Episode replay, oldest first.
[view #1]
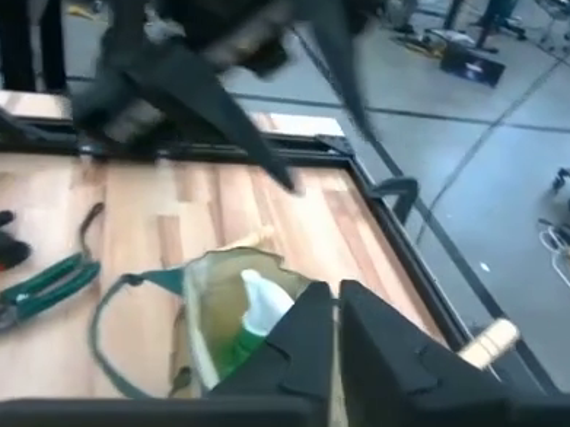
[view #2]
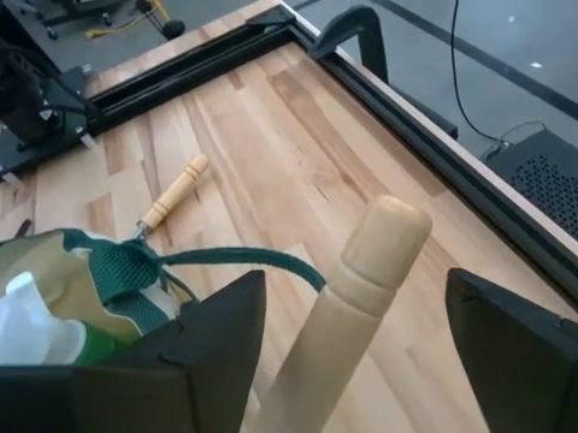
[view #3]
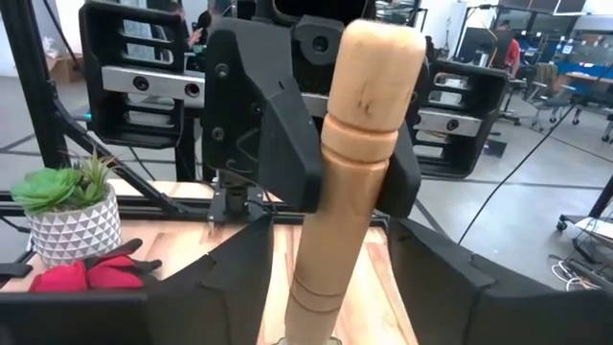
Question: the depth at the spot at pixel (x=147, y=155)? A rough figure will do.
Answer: around 2.9 m

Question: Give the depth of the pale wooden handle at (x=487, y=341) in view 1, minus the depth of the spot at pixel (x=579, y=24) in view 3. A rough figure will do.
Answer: -4.7 m

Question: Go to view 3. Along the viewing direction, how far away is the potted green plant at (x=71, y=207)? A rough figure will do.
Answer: around 0.5 m

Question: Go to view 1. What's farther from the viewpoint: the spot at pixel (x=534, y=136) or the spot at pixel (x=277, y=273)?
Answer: the spot at pixel (x=534, y=136)

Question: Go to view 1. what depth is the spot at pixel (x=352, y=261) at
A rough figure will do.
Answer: around 0.6 m

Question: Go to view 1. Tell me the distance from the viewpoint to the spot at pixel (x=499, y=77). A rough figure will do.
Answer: around 4.2 m

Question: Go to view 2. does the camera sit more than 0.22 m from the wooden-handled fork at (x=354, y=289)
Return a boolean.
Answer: false

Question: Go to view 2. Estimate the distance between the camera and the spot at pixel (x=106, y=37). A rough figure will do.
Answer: around 3.2 m

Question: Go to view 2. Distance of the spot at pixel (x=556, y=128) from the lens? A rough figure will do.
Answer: around 1.4 m

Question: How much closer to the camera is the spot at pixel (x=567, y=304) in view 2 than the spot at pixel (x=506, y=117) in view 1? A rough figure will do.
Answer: 3.4 m

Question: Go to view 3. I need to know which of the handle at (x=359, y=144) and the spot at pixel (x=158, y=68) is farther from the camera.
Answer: the spot at pixel (x=158, y=68)

